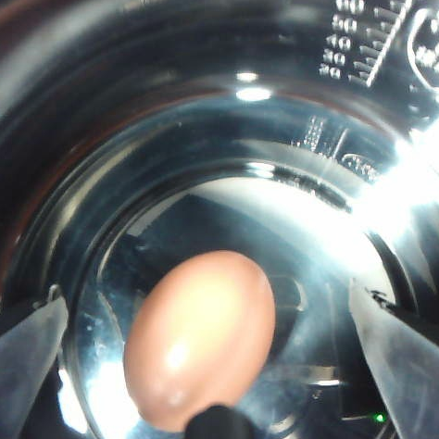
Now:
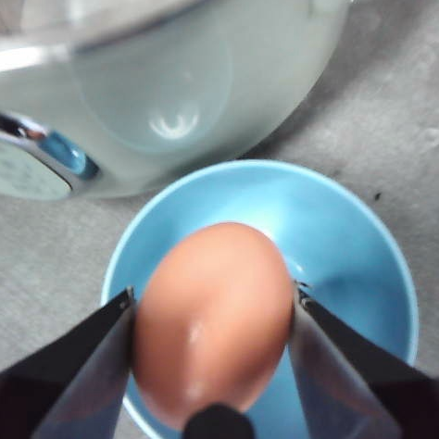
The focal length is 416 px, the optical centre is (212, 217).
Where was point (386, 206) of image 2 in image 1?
out of view
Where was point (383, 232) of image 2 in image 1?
out of view
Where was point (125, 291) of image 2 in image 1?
on the gripper
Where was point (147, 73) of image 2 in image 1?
out of view
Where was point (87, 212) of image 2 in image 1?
out of view
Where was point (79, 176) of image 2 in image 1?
out of view
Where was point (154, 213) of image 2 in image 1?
out of view
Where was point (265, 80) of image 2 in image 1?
out of view
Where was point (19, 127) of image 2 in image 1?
out of view
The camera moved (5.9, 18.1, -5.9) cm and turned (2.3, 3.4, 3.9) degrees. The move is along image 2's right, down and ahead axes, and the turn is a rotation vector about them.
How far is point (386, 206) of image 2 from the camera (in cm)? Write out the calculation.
Match in image 1: out of view, so can't triangulate
Estimated depth ≈ 22.2 cm
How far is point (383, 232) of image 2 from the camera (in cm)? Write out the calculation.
Match in image 1: out of view, so can't triangulate
Estimated depth ≈ 16.2 cm
